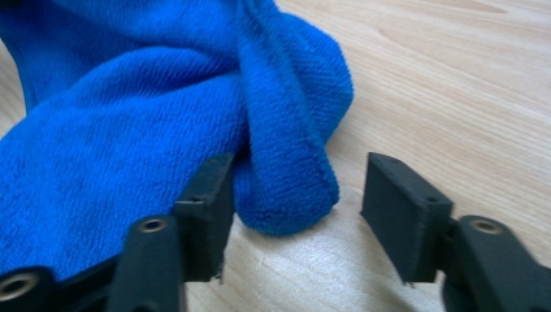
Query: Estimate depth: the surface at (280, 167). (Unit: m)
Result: 0.086 m
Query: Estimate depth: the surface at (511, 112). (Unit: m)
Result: 0.132 m
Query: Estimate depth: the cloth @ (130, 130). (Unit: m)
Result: 0.102 m
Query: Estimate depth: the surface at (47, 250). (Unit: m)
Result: 0.089 m
